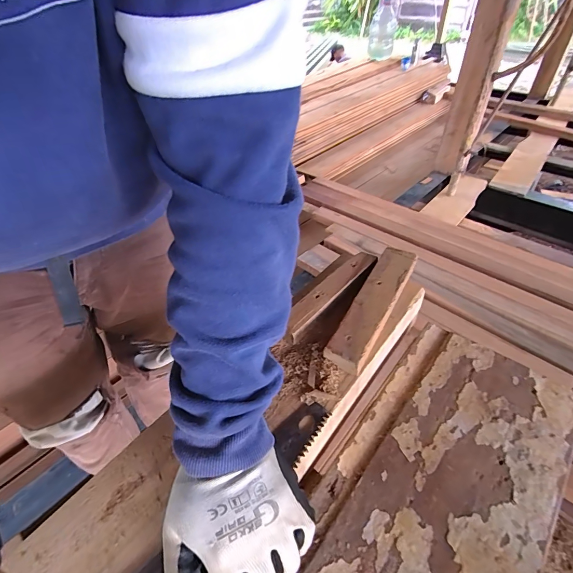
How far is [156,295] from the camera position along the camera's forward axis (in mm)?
534

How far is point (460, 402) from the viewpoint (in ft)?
1.27

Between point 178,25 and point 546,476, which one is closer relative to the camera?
point 178,25

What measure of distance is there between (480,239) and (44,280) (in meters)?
1.63

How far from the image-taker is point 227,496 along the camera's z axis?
262 mm

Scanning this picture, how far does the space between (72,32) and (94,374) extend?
51.0cm

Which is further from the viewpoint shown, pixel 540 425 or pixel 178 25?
pixel 540 425

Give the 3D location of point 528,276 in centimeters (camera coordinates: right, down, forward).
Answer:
(93.3, -3.7, 131.5)

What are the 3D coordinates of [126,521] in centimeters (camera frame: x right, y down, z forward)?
(-13.8, 20.3, 29.3)

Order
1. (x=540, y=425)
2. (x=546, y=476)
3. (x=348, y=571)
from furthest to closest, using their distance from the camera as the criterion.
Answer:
(x=540, y=425) → (x=546, y=476) → (x=348, y=571)

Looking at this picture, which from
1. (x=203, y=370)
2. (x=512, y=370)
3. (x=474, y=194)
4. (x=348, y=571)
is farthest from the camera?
(x=474, y=194)

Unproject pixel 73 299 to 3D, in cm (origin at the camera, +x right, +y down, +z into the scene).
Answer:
(-26.2, 1.6, 41.9)

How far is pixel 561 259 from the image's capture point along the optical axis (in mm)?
1349

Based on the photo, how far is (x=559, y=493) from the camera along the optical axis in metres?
0.32

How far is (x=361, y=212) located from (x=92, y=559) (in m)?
1.66

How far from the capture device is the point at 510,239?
153.8cm

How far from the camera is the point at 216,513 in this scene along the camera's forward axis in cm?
25.5

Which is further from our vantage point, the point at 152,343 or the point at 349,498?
the point at 152,343

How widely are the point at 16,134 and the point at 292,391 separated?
1.019 feet

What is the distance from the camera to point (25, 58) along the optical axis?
0.15 meters

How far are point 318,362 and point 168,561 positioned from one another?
219 mm

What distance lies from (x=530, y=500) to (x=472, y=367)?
14.1 cm

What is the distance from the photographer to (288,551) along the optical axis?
0.27m
